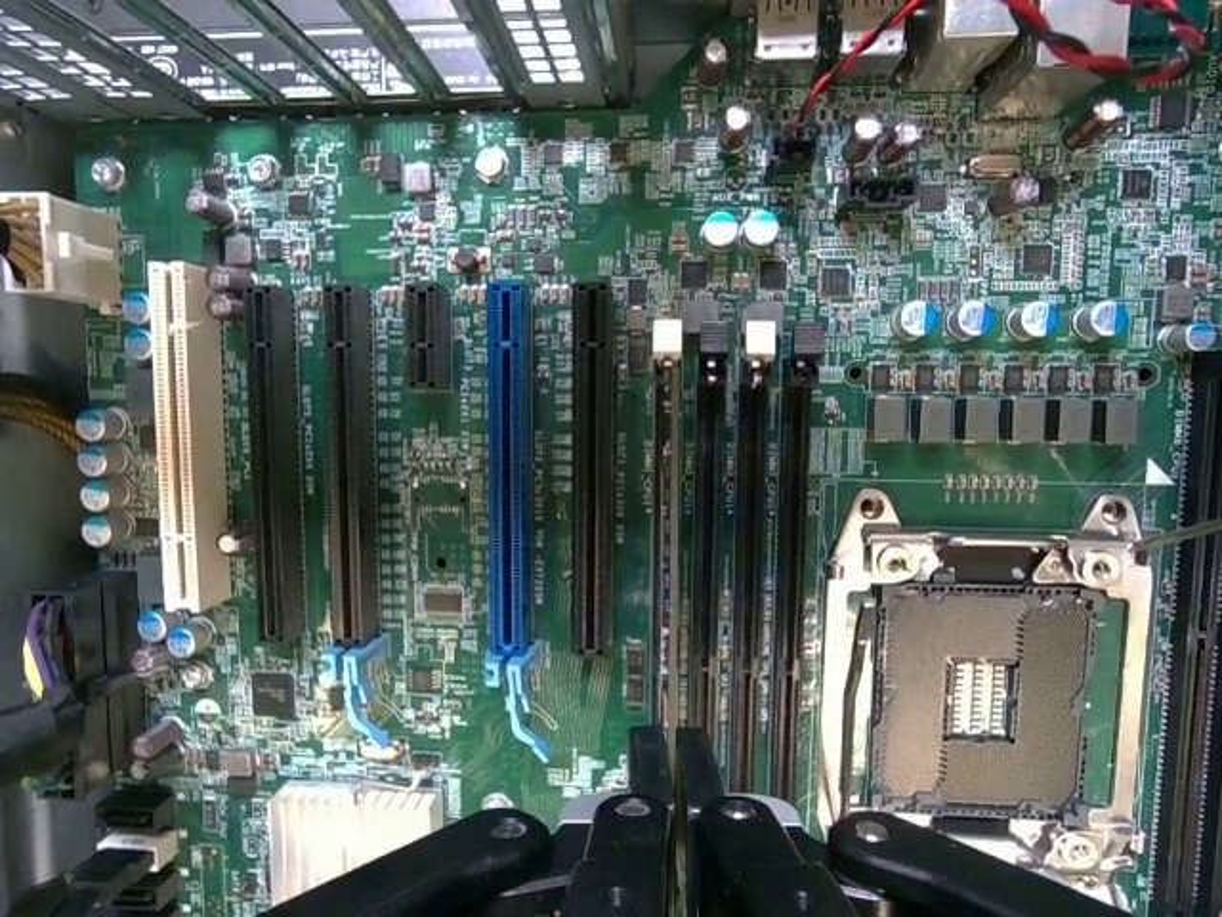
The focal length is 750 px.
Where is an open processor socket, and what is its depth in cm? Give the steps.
Pixel: (982, 681)
Opposite edges: (822, 688), (1142, 701)
Apparent size = √((1142 - 822)² + (701 - 688)²) = 320 px
Physical size ≈ 7.7 cm
Depth = focal length · physical size / apparent size = 750 · 7.7 / 320 = 18.0 cm
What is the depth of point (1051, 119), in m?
0.17
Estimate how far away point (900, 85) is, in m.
0.17
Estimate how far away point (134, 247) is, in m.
0.19
